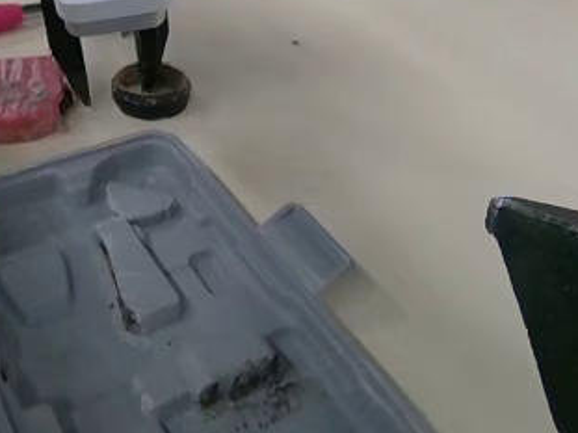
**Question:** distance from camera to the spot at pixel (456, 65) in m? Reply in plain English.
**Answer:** Maybe 0.438 metres.

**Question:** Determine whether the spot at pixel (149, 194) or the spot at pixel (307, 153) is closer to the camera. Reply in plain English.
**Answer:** I'd say the spot at pixel (149, 194).

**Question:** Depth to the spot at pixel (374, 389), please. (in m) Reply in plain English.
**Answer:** I'd say 0.252 metres.

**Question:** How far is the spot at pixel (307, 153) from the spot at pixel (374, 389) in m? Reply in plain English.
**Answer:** 0.140 metres or so.

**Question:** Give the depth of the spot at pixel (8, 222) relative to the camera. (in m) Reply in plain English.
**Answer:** Around 0.295 metres.

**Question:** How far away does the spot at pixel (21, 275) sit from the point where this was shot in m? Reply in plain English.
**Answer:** Its depth is about 0.276 metres.

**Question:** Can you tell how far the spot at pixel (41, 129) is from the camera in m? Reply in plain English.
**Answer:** Estimated at 0.348 metres.

